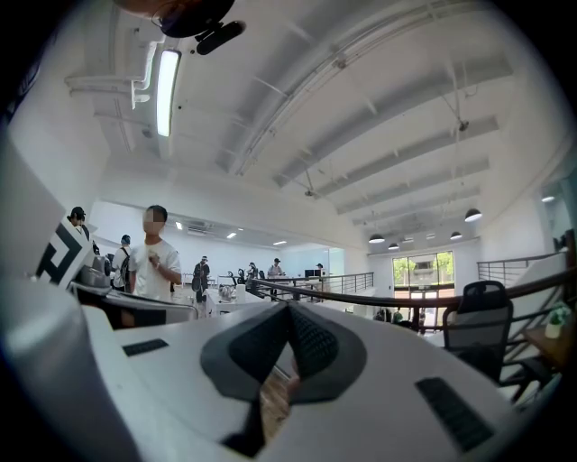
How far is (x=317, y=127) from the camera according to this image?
211.8 centimetres

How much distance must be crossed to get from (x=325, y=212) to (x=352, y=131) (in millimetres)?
3180

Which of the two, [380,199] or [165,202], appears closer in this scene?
[165,202]

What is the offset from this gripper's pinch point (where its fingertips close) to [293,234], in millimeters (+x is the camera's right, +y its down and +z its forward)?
(111, -22, 3754)

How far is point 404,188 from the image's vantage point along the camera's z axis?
356.3 cm

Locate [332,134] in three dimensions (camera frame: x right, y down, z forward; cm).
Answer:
(82.3, -190.8, 224.8)

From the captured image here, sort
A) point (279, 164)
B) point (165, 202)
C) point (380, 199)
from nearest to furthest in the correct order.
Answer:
point (165, 202), point (279, 164), point (380, 199)

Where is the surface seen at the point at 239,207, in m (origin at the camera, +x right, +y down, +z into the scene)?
(-1.147, -0.571, 2.963)

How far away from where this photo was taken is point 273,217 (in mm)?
3511

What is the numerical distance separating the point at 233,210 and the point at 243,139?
4.841 ft

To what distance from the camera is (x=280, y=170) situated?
3290 mm

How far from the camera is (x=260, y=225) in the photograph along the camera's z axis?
3212 mm

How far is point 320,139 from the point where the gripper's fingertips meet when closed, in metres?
3.04

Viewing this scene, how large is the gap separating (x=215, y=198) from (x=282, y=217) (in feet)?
5.76

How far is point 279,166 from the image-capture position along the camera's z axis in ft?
10.37

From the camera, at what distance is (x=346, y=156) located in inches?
113.04

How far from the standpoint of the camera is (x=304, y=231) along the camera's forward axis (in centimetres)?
414.2

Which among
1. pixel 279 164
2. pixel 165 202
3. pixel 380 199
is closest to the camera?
pixel 165 202

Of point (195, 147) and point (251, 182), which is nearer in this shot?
point (195, 147)

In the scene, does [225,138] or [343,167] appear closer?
[225,138]

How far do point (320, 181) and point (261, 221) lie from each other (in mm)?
2110

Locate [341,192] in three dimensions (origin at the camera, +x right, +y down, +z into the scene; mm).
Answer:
(1742, -1372, 4352)

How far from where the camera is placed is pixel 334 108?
5.685 feet

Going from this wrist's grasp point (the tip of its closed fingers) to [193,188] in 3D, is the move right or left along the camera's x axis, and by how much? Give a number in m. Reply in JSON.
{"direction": "left", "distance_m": 1.998}

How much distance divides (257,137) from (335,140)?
1.49 m

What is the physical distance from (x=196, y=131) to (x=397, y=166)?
468.9 cm

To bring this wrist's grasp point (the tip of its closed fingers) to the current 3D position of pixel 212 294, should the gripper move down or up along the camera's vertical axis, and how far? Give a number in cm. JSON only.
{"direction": "down", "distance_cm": 100.3}
